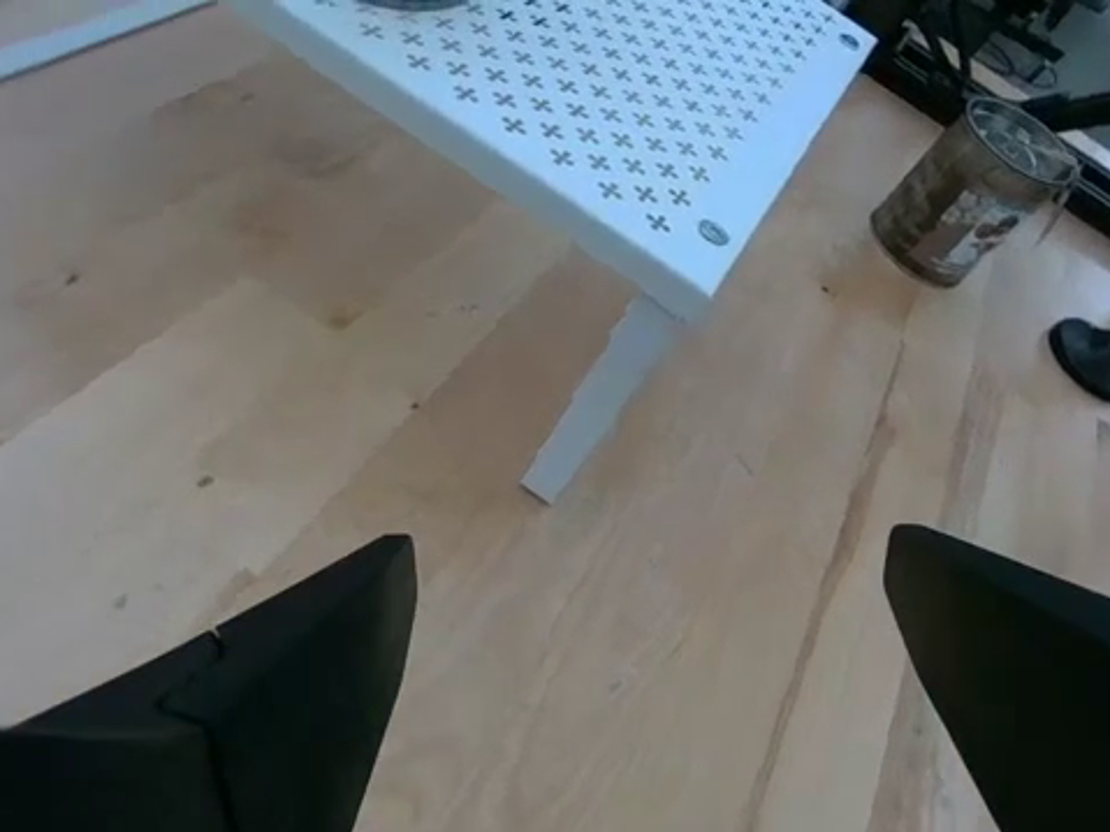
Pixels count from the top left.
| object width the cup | 3 in |
